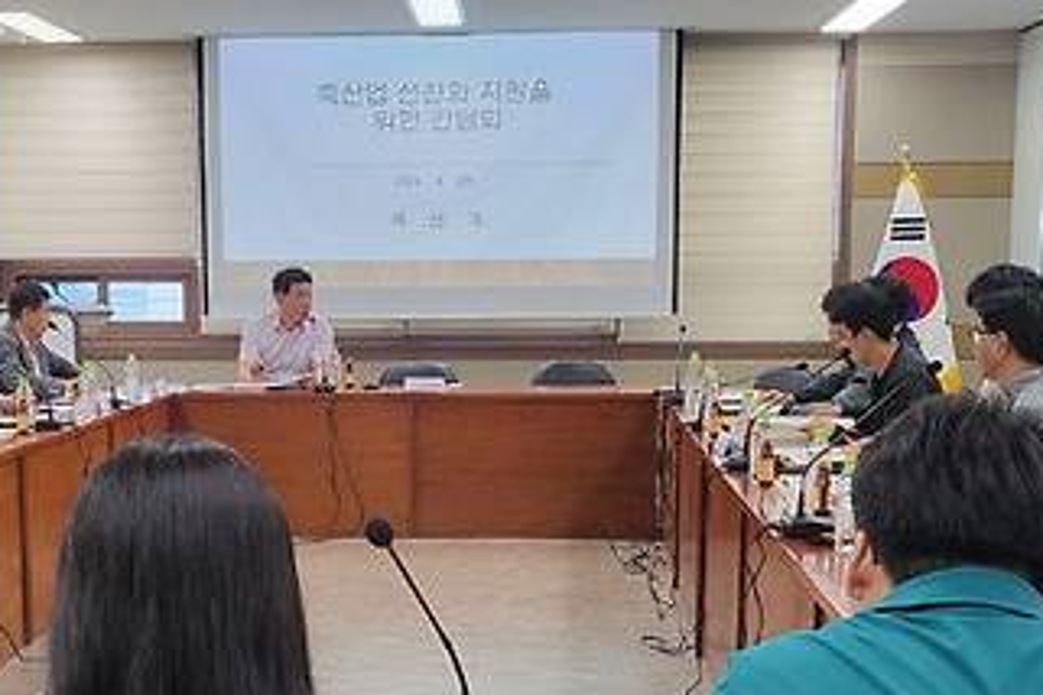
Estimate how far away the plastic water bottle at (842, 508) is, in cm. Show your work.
Opposite edges: (841, 473), (846, 552)
Physical span ≈ 18.5 cm
Apparent span = √((846 − 841)² + (552 − 473)²) = 79 px
Focal length ≈ 1520 px
Depth = focal length × physical span ÷ apparent span = 1520 × 18.5 ÷ 79 = 355.9 cm
